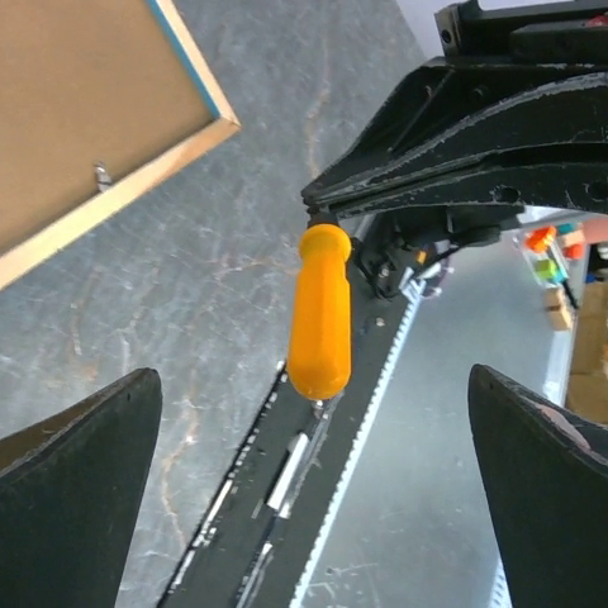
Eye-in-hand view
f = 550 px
### Can you tell how far the handle near x=318, y=357 is from the camera?
15.2 centimeters.

### Quick one: lateral offset from the jaws to the handle near x=318, y=357?
Right 0.2 centimeters.

